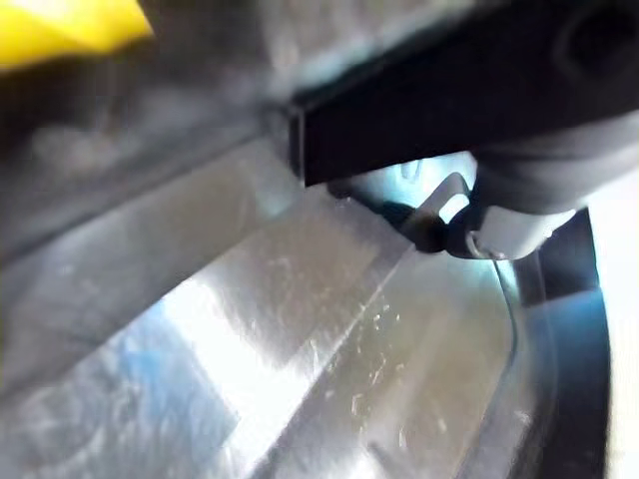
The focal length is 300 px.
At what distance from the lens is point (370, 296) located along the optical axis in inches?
4.78

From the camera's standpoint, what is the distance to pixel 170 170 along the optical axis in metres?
0.081

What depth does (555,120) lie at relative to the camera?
6.3cm

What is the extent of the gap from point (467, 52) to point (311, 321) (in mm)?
85

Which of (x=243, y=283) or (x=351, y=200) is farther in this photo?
(x=351, y=200)

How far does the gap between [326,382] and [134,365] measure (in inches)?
2.18

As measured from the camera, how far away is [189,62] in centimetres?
8.8

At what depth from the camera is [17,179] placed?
0.259 feet

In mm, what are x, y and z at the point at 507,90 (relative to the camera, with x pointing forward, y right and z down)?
(67, 40, -35)

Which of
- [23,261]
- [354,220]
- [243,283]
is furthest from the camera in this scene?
[354,220]

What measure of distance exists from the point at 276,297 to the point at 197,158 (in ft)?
0.154

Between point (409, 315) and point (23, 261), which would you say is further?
point (409, 315)

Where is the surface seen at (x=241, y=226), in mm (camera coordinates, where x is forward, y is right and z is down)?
(91, -26, -7)

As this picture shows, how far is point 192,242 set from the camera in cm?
8.2

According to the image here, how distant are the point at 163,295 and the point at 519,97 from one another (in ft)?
0.312

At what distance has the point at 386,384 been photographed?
0.115m

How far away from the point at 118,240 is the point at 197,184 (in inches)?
0.98

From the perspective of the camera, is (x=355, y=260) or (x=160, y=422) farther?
(x=355, y=260)

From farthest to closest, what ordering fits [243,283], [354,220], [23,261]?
1. [354,220]
2. [243,283]
3. [23,261]

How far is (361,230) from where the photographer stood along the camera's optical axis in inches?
4.95

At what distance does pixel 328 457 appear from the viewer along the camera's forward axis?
0.337 feet

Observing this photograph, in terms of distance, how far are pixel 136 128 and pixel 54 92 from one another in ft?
0.070

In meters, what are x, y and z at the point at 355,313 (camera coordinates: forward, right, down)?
(0.114, 0.011, 0.025)
